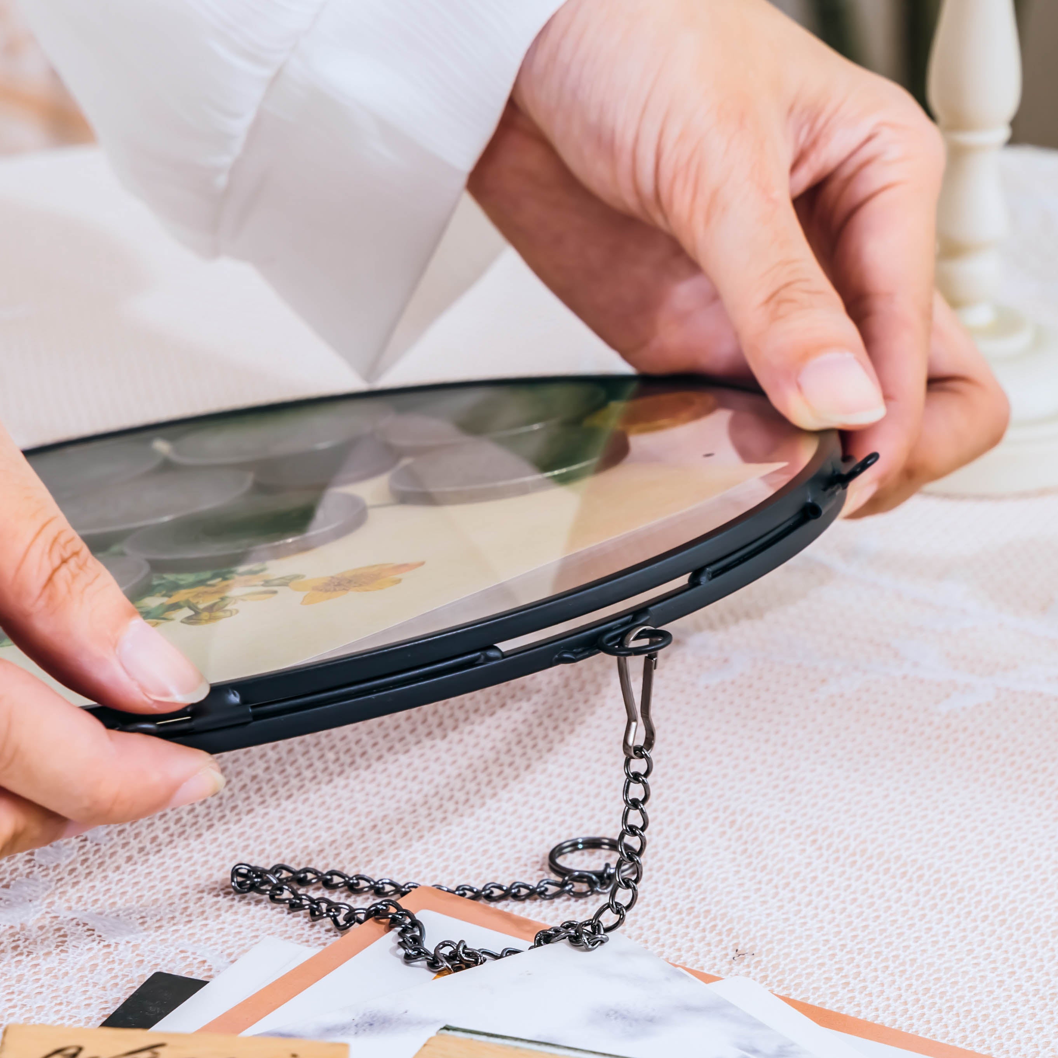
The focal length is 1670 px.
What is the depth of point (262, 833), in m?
0.377
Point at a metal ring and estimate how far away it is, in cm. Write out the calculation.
Location: (635, 649)
Opposite edges: (599, 647), (671, 639)
Span in the image = √((671 - 599)² + (647 - 639)²) = 72 px
True span ≈ 1.4 cm
Depth = focal length · true span / span in the image = 1670 · 1.4 / 72 = 32.5 cm
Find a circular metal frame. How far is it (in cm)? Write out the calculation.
Location: (488, 636)
Opposite edges: (107, 725), (862, 464)
Span in the image = √((862 - 107)² + (725 - 464)²) = 799 px
True span ≈ 15.0 cm
Depth = focal length · true span / span in the image = 1670 · 15.0 / 799 = 31.4 cm
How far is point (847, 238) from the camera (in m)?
0.502
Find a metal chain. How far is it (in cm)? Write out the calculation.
Location: (495, 892)
Opposite edges: (289, 911), (647, 790)
Span in the image = √((647 - 289)² + (911 - 790)²) = 378 px
True span ≈ 7.7 cm
Depth = focal length · true span / span in the image = 1670 · 7.7 / 378 = 34.0 cm
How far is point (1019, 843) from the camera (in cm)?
35.9
